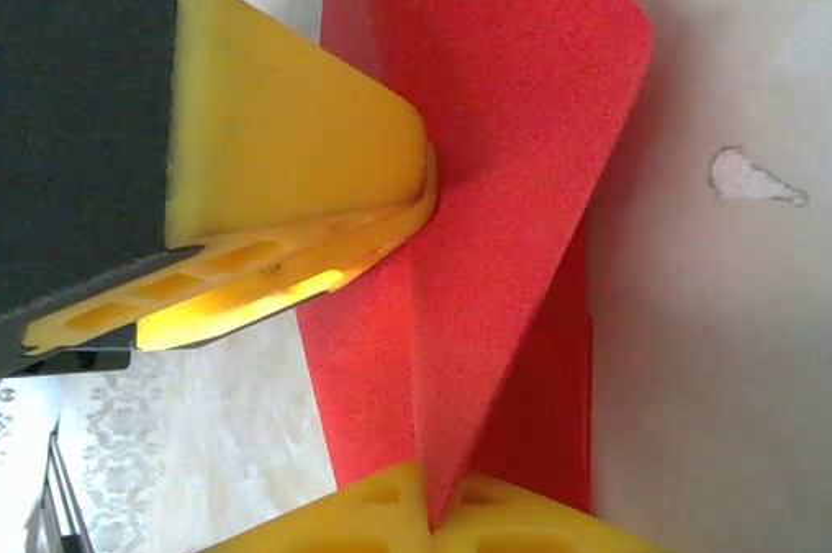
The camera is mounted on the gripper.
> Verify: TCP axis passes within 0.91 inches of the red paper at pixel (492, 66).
No
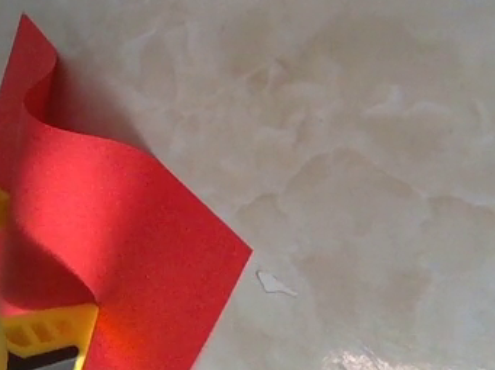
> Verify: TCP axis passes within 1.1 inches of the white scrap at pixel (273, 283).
No
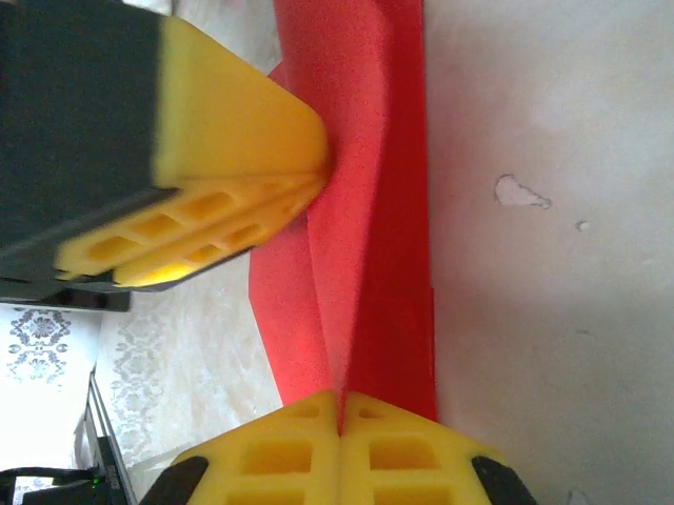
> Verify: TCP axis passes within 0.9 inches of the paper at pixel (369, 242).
No
